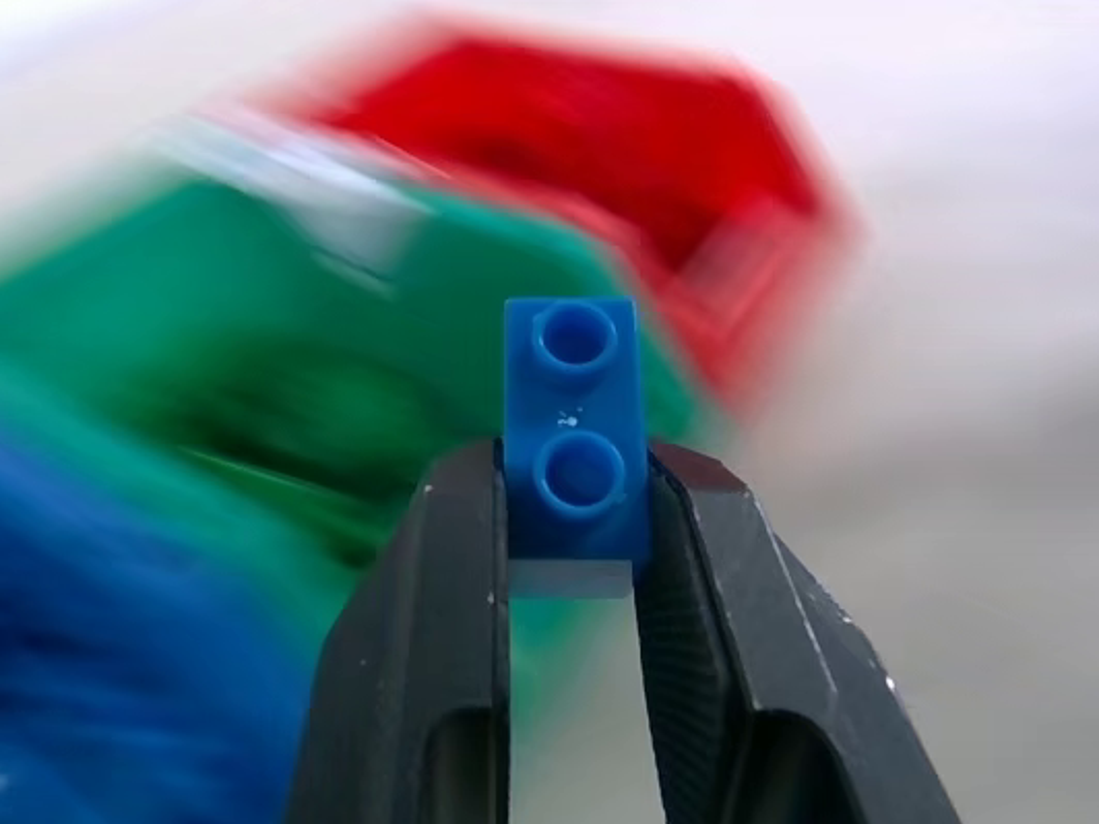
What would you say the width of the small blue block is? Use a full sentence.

To grasp the small blue block, the gripper must open about 1.5 centimetres.

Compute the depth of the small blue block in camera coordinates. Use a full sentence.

The small blue block is at a depth of 8.7 centimetres.

